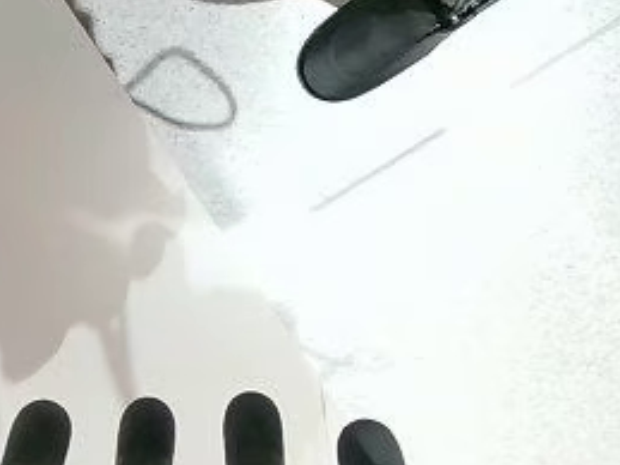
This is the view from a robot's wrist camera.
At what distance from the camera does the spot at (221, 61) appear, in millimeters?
That's 585 millimeters.

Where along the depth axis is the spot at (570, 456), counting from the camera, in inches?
I'd say 26.2 inches.

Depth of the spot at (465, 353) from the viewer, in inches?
The depth is 25.4 inches.

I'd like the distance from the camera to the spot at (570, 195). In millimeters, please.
I'd say 624 millimeters.

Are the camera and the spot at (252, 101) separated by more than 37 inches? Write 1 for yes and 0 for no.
0

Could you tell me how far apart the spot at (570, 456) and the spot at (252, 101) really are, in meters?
roughly 0.415 meters

